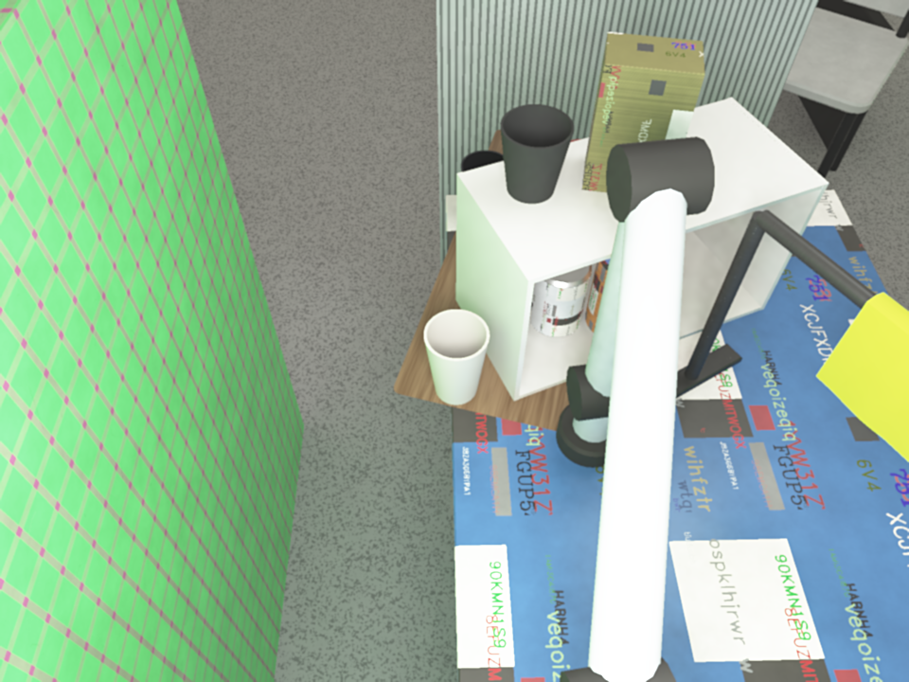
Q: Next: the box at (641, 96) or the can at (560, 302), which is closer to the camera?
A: the box
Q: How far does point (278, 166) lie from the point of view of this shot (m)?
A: around 2.39 m
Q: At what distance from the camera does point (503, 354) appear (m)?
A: around 0.94 m
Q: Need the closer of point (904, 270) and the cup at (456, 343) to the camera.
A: the cup at (456, 343)
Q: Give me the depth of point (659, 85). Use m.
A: around 0.75 m
